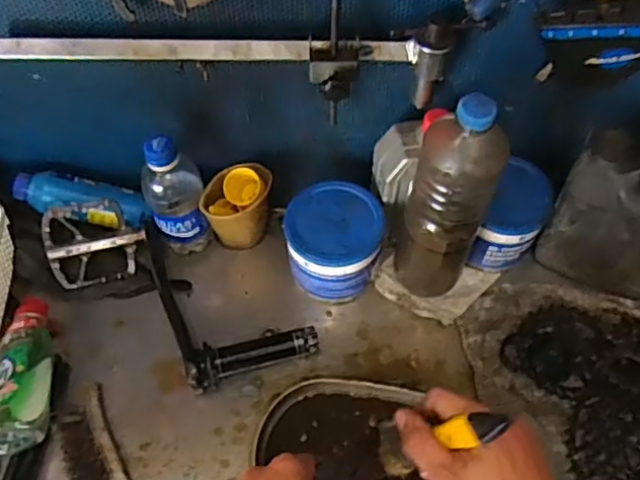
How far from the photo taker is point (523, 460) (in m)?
0.413

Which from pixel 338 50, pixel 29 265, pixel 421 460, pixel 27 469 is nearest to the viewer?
pixel 421 460

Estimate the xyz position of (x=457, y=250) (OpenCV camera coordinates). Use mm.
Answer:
(137, 11, 612)

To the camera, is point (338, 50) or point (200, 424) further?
point (200, 424)

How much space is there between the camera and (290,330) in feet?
2.196

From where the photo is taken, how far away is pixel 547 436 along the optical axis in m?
0.604

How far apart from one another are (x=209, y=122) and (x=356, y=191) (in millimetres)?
171

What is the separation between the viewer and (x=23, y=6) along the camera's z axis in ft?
1.767

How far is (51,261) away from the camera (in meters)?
0.676

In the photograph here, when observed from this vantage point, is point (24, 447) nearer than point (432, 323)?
Yes

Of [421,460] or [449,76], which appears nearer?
[421,460]

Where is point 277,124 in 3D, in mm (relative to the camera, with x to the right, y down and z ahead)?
(-44, -122, 653)

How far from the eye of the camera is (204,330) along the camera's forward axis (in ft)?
2.211

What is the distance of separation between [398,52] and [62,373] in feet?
1.543

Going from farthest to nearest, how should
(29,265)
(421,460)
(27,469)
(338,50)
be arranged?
(29,265) > (27,469) > (338,50) > (421,460)

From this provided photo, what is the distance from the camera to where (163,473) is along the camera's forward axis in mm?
590

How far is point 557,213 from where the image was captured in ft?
2.104

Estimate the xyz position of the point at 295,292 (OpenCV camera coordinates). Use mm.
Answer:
(-29, 60, 713)

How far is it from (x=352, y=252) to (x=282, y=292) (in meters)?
0.125

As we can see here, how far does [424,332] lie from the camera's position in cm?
67.0

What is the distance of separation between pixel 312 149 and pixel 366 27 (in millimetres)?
169

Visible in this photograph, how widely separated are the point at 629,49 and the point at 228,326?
0.478 metres

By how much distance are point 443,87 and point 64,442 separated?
50.0 centimetres
